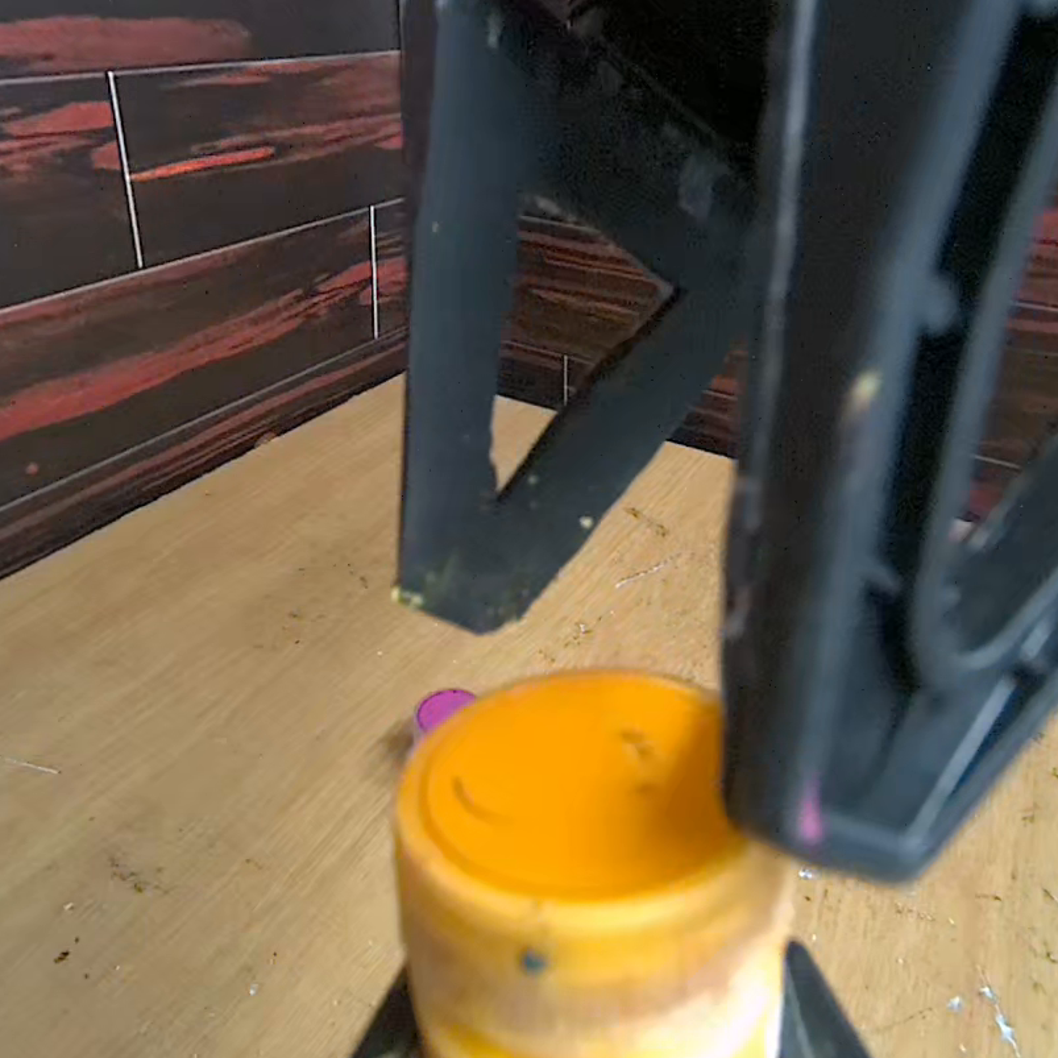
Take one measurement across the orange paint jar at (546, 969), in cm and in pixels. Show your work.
Real size ≈ 3.0 cm
Edge pixels: (407, 978), (786, 955)
Apparent size = √((786 − 407)² + (978 − 955)²) = 380 px
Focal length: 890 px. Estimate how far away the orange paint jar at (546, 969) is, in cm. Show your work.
Distance = focal length × real size ÷ apparent size = 890 × 3.0 ÷ 380 = 7.0 cm
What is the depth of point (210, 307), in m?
0.623
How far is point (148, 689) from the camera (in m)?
0.455
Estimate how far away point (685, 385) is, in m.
0.128
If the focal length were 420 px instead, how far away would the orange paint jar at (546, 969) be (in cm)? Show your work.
Distance = focal length × real size ÷ apparent size = 420 × 3.0 ÷ 380 = 3.3 cm
